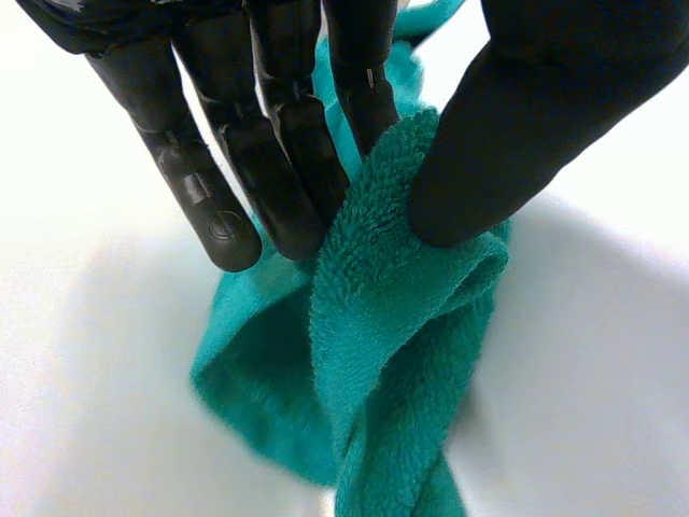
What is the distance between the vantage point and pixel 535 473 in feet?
0.359

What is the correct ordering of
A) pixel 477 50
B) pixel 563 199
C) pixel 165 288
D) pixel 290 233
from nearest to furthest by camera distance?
1. pixel 290 233
2. pixel 563 199
3. pixel 165 288
4. pixel 477 50

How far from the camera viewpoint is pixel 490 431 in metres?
0.119

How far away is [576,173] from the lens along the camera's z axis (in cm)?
14.9

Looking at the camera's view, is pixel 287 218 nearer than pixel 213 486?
Yes

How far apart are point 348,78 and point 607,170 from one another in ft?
0.310

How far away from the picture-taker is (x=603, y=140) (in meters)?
0.148

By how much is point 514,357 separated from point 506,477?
0.109ft

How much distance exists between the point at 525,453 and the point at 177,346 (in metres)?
0.133

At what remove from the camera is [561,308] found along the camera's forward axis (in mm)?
124

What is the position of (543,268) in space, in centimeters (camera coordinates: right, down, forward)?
(6.3, 0.2, 13.5)

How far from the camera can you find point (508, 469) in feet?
0.373

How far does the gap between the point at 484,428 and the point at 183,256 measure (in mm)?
144

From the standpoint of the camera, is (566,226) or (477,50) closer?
(566,226)

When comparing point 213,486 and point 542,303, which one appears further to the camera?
point 213,486

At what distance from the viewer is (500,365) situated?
0.128m

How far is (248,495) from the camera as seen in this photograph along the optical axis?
0.494 ft

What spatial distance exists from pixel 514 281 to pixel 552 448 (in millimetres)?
53

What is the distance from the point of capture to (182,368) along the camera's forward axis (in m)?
0.169

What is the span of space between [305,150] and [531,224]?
8.3 cm

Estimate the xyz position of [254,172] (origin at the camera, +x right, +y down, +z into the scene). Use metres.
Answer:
(-0.026, -0.026, 0.123)

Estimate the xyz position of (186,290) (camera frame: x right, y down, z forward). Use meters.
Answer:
(-0.069, 0.012, 0.184)

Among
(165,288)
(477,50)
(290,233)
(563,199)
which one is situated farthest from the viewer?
(477,50)
